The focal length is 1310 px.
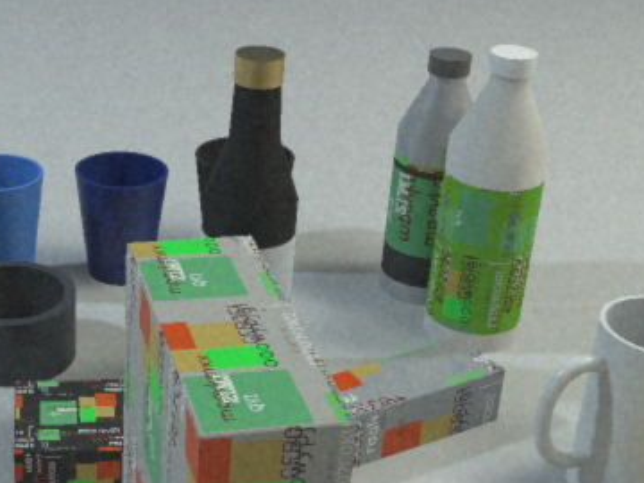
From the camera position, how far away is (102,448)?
75.1 centimetres

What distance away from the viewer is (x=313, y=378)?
1.698 feet

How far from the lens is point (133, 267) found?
1.953 ft

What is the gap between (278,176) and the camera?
0.801 metres

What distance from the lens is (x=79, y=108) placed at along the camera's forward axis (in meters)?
1.315

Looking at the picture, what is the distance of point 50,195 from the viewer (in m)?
1.123

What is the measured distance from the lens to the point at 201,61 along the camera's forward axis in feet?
4.824
